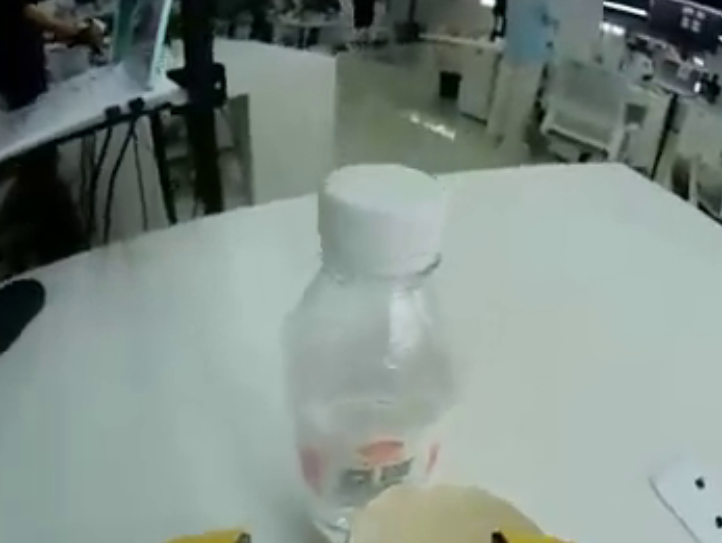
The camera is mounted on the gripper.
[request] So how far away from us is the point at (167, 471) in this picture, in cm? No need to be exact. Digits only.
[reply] 22
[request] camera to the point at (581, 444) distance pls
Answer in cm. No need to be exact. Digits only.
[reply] 24
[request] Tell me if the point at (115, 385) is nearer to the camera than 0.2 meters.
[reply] no
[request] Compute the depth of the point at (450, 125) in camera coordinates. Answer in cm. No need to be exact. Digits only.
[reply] 374
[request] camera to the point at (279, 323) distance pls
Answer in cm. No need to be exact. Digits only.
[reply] 33
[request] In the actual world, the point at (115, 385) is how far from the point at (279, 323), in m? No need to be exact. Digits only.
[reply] 0.13
